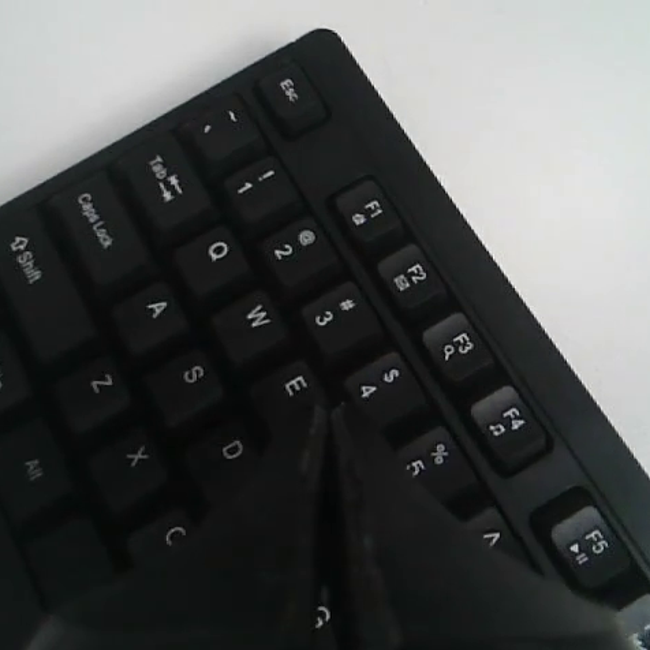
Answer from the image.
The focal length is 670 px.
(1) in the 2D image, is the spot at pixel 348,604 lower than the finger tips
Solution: Yes.
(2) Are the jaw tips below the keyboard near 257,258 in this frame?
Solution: Yes.
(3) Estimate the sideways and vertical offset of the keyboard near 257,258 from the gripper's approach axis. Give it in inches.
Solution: 0.6 in to the left / 1.1 in up.
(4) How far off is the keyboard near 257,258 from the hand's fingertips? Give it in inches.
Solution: About 2.4 in.
